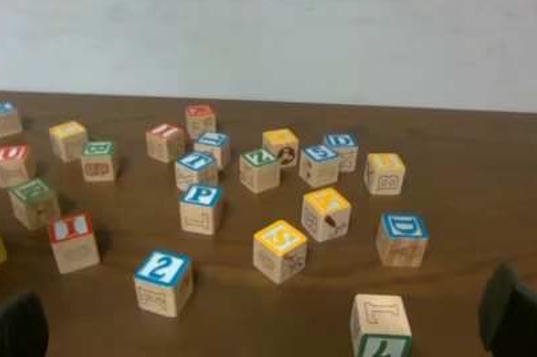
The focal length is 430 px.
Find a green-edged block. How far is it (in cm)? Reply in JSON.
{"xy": [385, 348], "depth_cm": 25.5}
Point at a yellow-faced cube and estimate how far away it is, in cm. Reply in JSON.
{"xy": [325, 211], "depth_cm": 34.5}
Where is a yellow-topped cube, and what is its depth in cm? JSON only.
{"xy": [279, 241], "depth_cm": 31.2}
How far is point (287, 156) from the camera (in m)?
0.45
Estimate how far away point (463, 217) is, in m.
0.39
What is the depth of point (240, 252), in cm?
34.8
